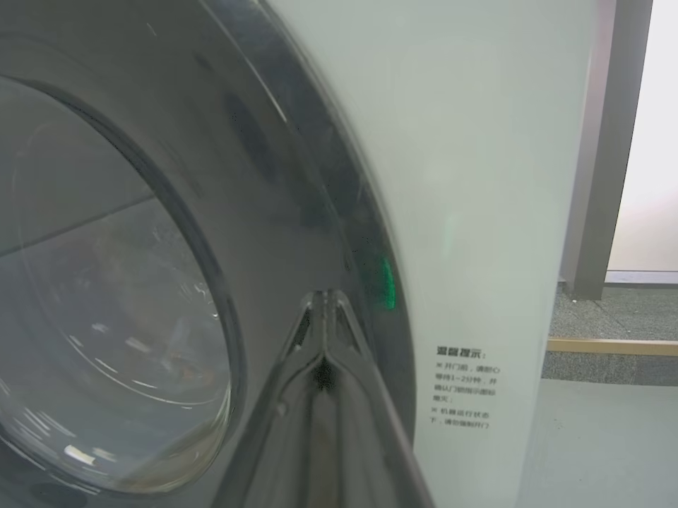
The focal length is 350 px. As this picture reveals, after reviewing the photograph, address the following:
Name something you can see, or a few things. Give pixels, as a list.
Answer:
- washing machine door [271,211]

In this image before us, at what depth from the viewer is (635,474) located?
607 mm

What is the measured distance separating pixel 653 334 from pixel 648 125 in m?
0.505

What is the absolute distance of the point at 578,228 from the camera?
888 mm

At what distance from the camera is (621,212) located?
93.0 cm

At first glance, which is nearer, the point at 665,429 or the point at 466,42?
the point at 466,42

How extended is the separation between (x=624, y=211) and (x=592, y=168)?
206 millimetres

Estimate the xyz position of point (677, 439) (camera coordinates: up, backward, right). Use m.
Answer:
(-0.362, -0.664, 0.661)

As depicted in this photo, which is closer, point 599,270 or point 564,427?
point 564,427

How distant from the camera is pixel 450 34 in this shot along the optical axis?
0.374 ft

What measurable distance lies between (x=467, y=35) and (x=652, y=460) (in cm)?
87.3

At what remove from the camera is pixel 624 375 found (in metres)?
0.813

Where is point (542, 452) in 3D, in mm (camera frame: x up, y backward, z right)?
(-384, -670, 391)

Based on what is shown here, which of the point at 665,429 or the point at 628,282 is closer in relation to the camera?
the point at 665,429

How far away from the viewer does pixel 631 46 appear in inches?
28.77

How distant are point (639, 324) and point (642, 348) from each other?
0.233 ft

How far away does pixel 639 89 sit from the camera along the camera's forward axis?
2.480ft

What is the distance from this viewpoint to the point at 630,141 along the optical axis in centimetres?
79.6
